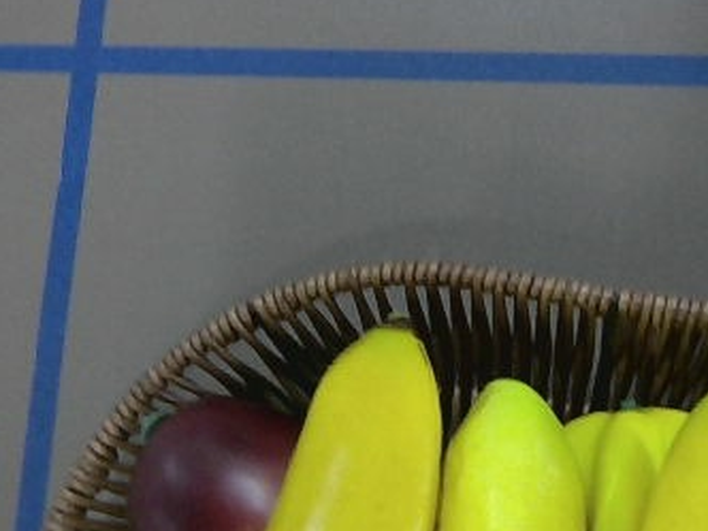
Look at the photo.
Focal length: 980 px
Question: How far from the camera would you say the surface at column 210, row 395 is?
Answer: 27.1 centimetres

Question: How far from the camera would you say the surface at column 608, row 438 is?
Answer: 20.2 centimetres

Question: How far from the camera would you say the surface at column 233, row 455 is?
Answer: 24.7 centimetres

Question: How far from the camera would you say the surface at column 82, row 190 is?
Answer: 34.0 centimetres

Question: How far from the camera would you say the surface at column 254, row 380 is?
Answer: 27.5 centimetres

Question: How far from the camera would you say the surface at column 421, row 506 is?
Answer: 18.1 centimetres

